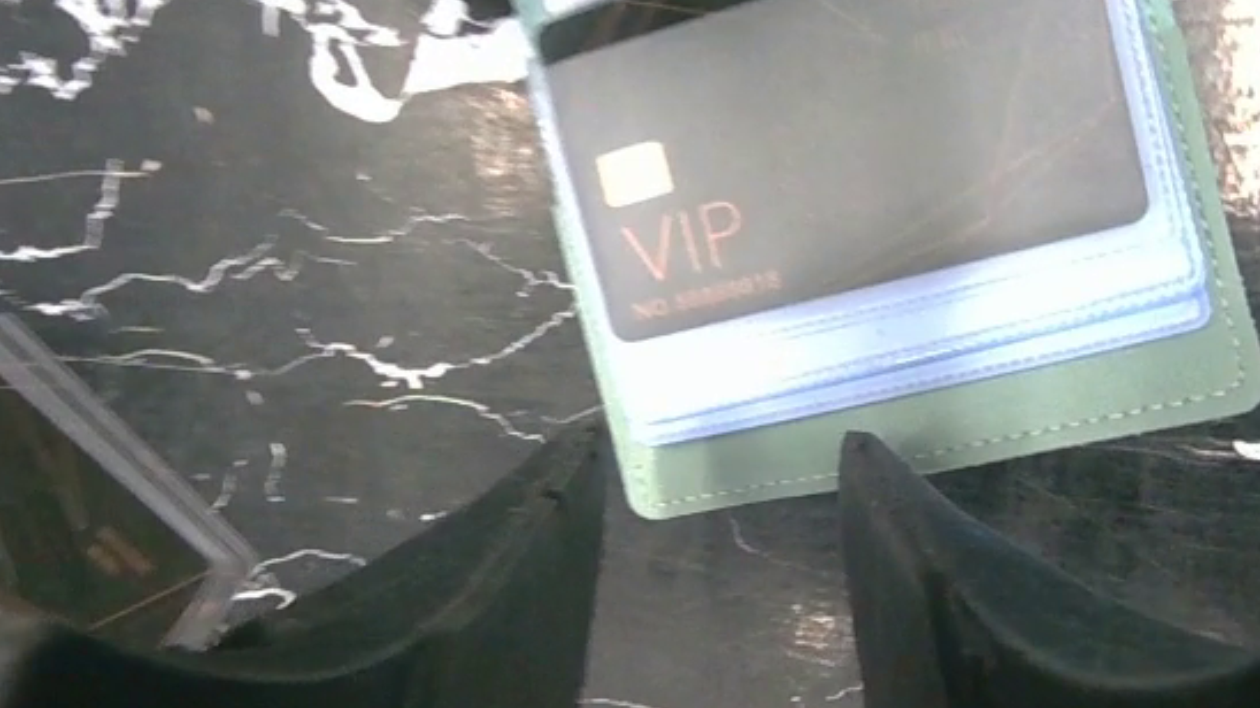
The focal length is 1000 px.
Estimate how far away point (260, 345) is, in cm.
20.9
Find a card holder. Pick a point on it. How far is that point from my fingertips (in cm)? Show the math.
Where the fingertips would meet: at (715, 452), depth ≈ 14.9 cm
Card holder: at (888, 210), depth ≈ 16.9 cm
Ahead = object depth - fingertip depth = 16.9 - 14.9 = 2.0 cm
Right of the fingertips ≈ 2.9 cm
Down from the fingertips ≈ -3.9 cm
Total distance = sqrt(ahead^2 + right^2 + down^2) = sqrt(2.0^2 + 2.9^2 + (-3.9)^2) = 5.3 cm
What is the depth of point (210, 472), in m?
0.218
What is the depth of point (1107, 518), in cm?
17.0
